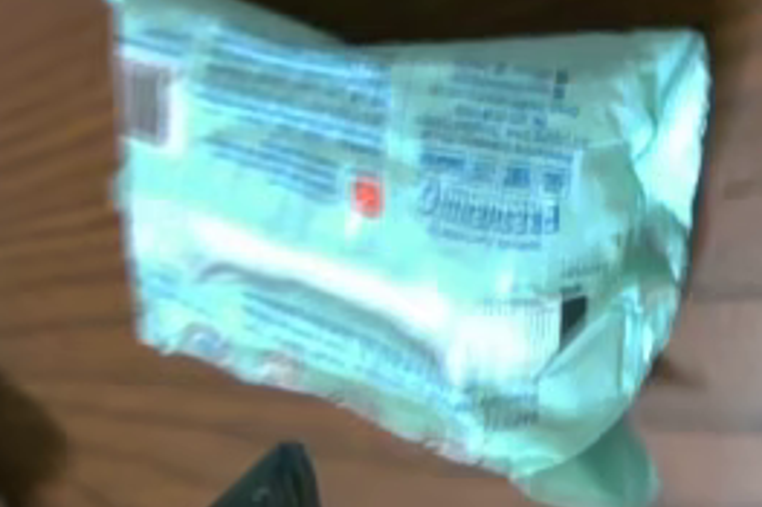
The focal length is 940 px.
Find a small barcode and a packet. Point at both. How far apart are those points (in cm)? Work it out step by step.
Small barcode: at (146, 76), depth ≈ 15.7 cm
Packet: at (404, 207), depth ≈ 13.4 cm
Gap across the image ≈ 5.0 cm
Depth gap = 15.7 − 13.4 = 2.3 cm
Total distance = √(gap across the image² + depth gap²) = √(5.0² + 2.3²) = 5.5 cm
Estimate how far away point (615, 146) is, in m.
0.124
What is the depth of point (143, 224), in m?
0.168
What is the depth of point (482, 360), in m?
0.135
